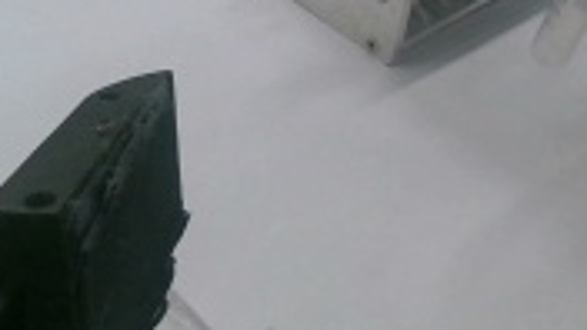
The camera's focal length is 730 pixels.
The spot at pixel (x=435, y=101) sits 13.9 inches from the camera.
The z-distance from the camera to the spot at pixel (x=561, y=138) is 13.4 inches.
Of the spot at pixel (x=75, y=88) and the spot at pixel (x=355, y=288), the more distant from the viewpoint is the spot at pixel (x=75, y=88).
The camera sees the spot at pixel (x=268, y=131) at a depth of 12.9 inches.
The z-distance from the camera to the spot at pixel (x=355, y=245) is 11.3 inches.
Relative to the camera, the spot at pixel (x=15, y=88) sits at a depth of 13.1 inches.
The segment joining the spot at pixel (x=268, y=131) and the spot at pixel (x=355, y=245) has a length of 2.8 inches.
